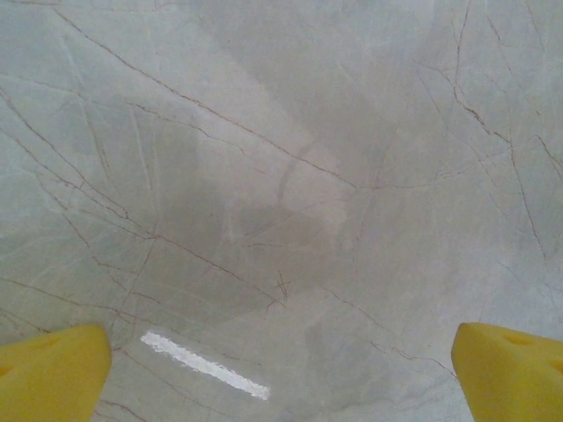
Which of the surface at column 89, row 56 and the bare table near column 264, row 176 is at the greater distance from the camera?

bare table near column 264, row 176

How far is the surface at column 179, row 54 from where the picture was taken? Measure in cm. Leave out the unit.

8.6

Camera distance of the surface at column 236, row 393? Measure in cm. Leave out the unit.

11.0

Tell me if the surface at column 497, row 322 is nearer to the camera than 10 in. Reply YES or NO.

YES.

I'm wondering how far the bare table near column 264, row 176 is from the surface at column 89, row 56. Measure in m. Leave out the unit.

0.052

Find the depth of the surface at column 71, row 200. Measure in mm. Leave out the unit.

83

